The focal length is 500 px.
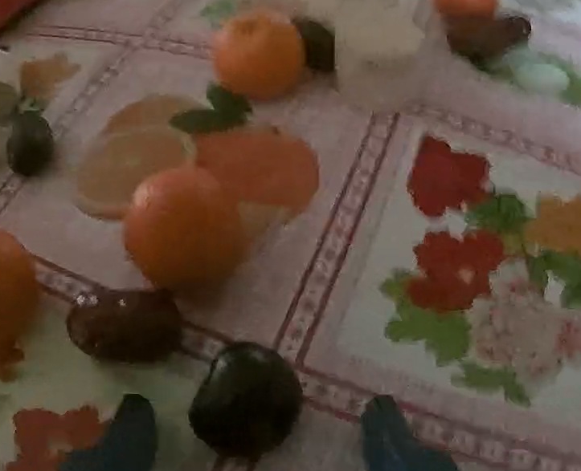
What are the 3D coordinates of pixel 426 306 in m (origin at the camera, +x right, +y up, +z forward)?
(0.041, -0.021, 0.144)

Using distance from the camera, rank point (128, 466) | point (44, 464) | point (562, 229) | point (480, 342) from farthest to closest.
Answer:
1. point (562, 229)
2. point (480, 342)
3. point (44, 464)
4. point (128, 466)

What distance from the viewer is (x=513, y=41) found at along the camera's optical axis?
21.3cm

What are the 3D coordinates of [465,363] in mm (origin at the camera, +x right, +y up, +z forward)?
(51, -36, 134)

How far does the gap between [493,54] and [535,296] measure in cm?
12.5

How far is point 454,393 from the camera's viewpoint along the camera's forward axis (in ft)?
0.422

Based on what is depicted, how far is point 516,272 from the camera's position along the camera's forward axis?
0.151 meters

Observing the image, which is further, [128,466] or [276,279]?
[276,279]

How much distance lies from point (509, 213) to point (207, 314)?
110mm

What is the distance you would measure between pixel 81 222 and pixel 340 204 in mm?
89

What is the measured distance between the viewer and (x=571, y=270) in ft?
0.495

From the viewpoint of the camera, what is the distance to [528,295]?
0.479ft

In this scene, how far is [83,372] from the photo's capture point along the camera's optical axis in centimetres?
13.0

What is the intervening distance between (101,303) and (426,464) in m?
0.090

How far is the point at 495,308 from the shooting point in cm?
14.4

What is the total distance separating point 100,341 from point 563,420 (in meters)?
0.134

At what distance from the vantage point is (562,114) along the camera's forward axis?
0.198m

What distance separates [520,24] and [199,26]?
16.1 cm

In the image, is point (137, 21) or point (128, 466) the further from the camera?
point (137, 21)

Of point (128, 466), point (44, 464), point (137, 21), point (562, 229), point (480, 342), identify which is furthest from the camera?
point (137, 21)

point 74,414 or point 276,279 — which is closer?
point 74,414

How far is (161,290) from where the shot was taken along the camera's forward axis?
5.14 inches

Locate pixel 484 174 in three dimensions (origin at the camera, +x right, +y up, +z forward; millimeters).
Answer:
(73, 24, 175)
